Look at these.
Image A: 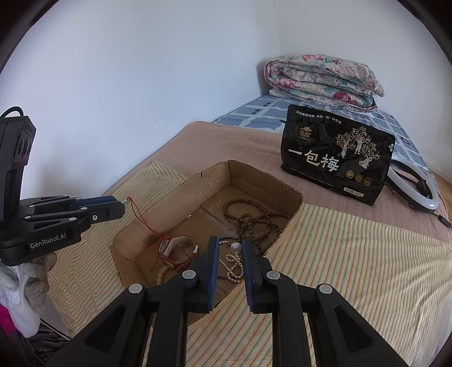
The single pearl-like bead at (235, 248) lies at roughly 12.0 cm from the camera.
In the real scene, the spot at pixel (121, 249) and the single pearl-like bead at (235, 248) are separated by 20.8 cm, point to point.
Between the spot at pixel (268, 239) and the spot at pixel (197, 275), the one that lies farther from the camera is the spot at pixel (268, 239).
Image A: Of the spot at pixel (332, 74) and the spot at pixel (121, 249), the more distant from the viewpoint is the spot at pixel (332, 74).
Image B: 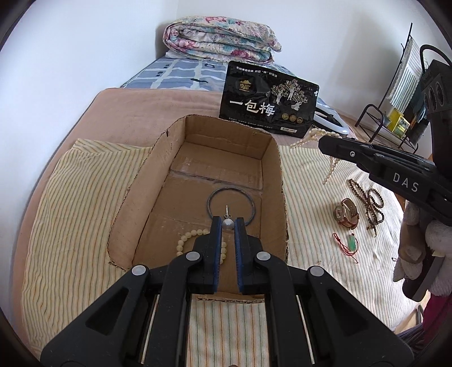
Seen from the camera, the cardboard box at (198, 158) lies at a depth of 29.7 cm.
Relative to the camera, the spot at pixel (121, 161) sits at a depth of 26.4 cm.
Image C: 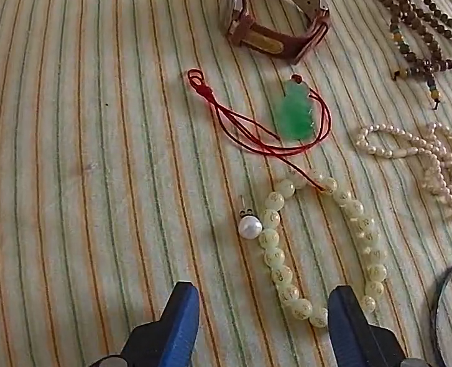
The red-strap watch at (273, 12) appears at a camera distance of 20.2 cm.
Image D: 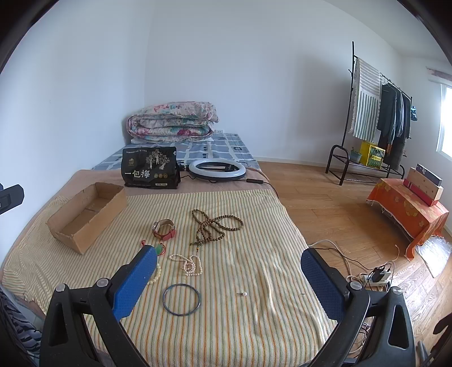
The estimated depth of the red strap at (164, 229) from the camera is 42.8 cm.
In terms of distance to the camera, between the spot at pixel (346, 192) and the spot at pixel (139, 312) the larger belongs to the spot at pixel (346, 192).
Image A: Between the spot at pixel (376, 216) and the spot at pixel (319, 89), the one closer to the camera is the spot at pixel (376, 216).
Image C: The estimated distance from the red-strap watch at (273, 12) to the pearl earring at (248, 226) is 12.9 cm.
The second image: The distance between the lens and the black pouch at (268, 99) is 37.6 cm.
